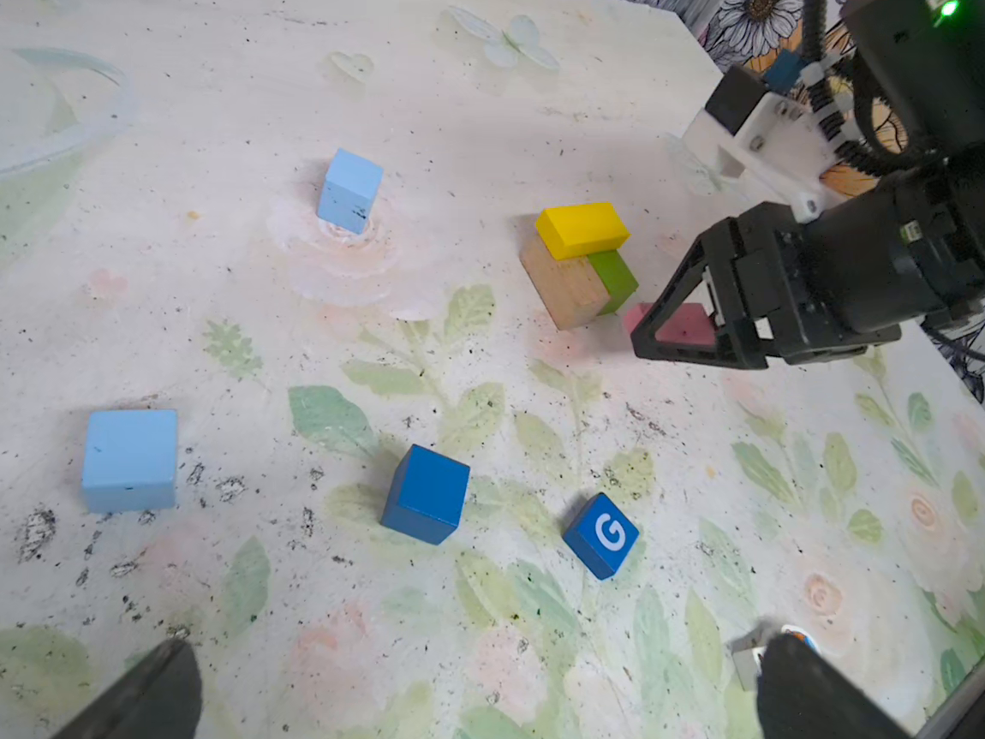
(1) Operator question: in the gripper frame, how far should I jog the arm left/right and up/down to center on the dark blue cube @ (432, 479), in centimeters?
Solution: It's 2.1cm to the left and 8.4cm down.
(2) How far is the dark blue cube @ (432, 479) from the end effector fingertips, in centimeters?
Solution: It measures 17.4cm.
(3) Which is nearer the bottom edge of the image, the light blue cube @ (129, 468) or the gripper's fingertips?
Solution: The gripper's fingertips are nearer the bottom of the image than the light blue cube @ (129, 468).
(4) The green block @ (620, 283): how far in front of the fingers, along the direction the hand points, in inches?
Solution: 12.1in or so.
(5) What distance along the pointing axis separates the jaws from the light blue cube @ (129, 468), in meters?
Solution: 0.118m.
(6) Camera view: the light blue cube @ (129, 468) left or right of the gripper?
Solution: Left, I think.
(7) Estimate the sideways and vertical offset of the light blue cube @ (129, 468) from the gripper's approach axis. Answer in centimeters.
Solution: You'd move 13.2cm to the left and 5.1cm down.
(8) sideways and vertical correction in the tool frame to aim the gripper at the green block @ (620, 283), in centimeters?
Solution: Shift 9.8cm to the right and 5.4cm down.
